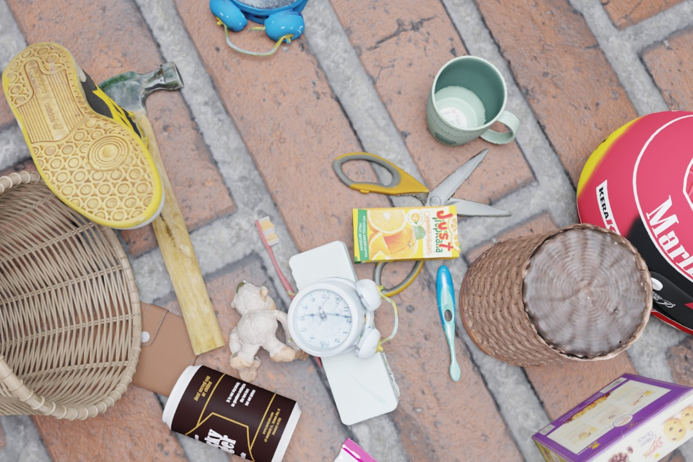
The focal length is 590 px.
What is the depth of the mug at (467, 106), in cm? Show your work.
Endpoints: (426, 119), (519, 119)
Actual size ≈ 10.7 cm
Size in the image = 519 − 426 = 93 px
Distance = focal length × actual size ÷ size in the image = 590 × 10.7 ÷ 93 = 67.9 cm
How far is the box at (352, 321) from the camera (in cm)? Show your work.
Endpoints: (314, 248), (371, 418)
Actual size ≈ 20.1 cm
Size in the image = √((371 − 314)² + (418 − 248)²) = 179 px
Distance = focal length × actual size ÷ size in the image = 590 × 20.1 ÷ 179 = 66.3 cm
